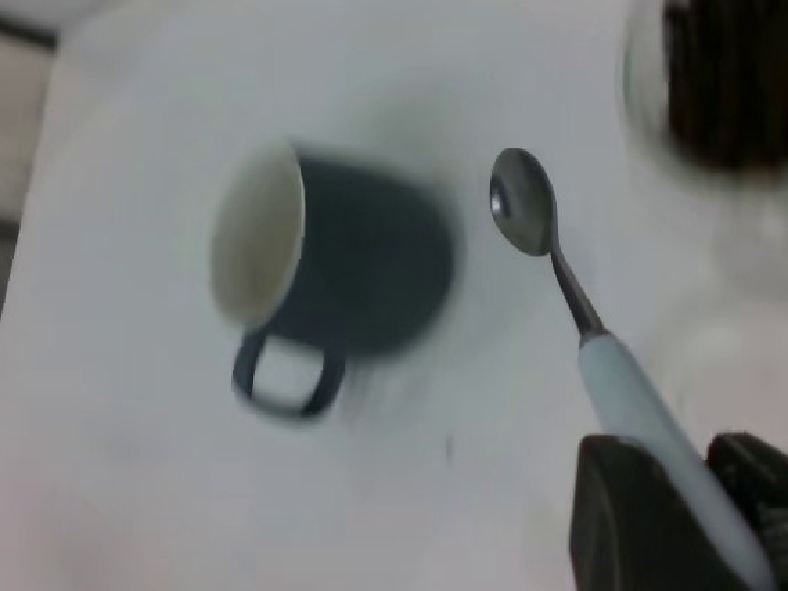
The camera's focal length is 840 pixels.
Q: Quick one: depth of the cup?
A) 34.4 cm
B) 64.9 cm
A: A
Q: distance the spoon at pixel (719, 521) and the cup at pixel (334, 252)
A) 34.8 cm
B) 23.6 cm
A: B
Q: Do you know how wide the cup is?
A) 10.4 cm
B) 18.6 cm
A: A
